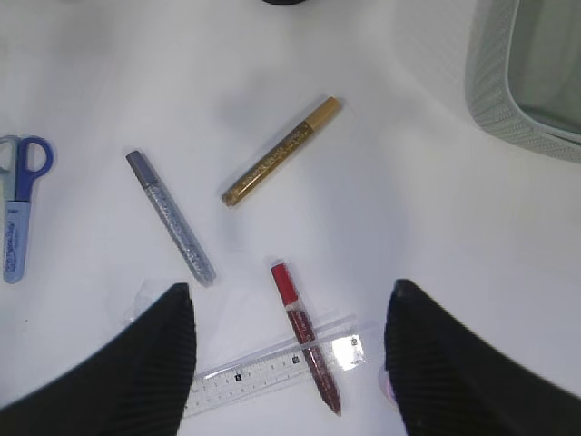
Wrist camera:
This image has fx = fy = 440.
How far does the TCP still need to travel forward to reach the level of the gold glue pen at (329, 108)?
[1] 6.7 inches
[2] 11.0 inches
2
does the gripper's pointing line pass within 0.69 inches of the gold glue pen
[1] No
[2] Yes
1
In a straight line, how far is the ruler from the fingertips?
[1] 2.4 inches
[2] 1.1 inches
[3] 10.9 inches
[4] 5.1 inches
3
